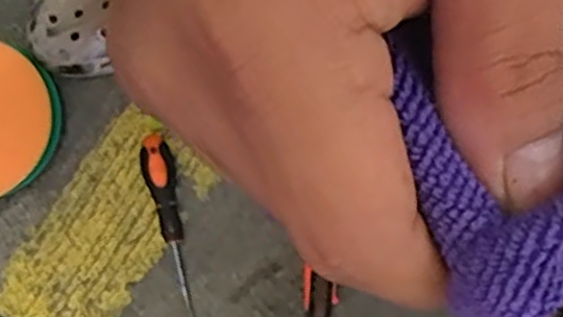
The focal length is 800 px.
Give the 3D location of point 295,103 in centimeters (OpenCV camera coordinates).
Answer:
(0.2, -0.8, 12.6)

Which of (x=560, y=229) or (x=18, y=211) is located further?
(x=18, y=211)

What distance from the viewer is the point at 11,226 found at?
649 millimetres

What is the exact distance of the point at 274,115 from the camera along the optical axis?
5.03 inches

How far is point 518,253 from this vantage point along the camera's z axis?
136 mm

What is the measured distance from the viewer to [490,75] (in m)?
0.138

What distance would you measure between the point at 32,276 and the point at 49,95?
0.153 meters

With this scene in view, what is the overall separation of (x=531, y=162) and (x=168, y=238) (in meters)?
0.537

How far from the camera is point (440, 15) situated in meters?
0.142

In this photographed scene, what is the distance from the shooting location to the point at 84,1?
67.0cm

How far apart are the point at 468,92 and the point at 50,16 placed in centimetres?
57.3

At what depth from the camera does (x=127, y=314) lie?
2.125 ft

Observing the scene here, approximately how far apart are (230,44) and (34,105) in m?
0.557

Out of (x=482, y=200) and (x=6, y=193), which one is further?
(x=6, y=193)

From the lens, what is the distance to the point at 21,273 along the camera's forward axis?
642 millimetres

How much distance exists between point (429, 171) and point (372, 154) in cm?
1.4

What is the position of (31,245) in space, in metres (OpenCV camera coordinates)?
(-0.211, 0.073, 0.651)

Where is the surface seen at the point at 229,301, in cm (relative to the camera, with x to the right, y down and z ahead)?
(-4.3, 12.1, 66.6)

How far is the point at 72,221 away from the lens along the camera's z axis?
2.168ft
